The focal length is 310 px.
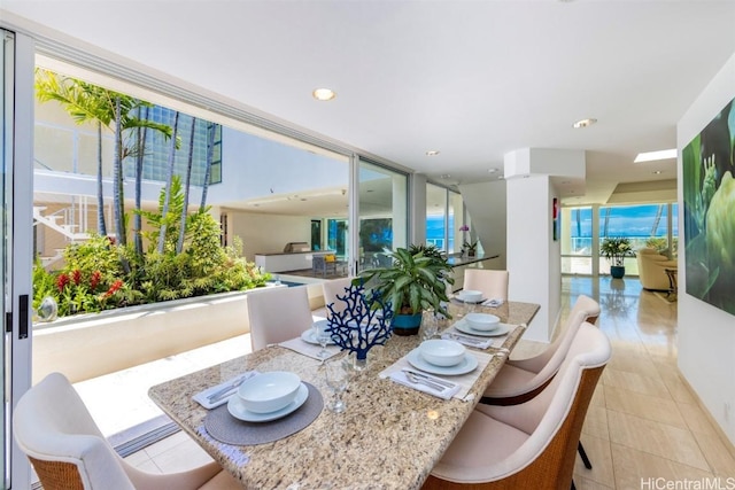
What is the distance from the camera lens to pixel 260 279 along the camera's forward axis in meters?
5.08

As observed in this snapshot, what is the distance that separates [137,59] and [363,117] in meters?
1.70

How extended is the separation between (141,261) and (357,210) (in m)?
2.93

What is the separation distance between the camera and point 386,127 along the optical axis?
317cm

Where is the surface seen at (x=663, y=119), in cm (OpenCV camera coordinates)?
(272, -115, 286)

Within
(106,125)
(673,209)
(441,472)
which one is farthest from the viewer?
(673,209)

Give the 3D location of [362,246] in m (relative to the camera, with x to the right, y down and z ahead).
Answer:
(-0.07, 0.02, 4.41)

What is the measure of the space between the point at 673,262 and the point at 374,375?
8165 millimetres

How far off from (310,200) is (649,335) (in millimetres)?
7002

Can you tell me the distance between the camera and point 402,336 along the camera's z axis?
5.95 ft

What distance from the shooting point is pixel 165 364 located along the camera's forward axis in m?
3.14

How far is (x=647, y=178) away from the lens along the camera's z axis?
590 centimetres

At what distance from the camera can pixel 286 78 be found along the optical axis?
219 cm

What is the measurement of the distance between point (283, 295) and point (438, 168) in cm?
370

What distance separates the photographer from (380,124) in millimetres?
3074

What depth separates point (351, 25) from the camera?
1636 mm

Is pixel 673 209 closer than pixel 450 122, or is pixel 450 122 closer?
pixel 450 122

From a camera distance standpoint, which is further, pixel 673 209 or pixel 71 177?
pixel 673 209

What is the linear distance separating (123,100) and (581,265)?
39.1 feet

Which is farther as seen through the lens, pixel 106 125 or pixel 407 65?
pixel 106 125

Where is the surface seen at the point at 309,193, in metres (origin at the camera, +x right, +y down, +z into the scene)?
(-1.29, -1.15, 6.94)

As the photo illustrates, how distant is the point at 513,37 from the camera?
172cm

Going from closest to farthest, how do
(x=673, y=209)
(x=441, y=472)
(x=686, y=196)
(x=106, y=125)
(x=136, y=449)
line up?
(x=441, y=472)
(x=136, y=449)
(x=686, y=196)
(x=106, y=125)
(x=673, y=209)
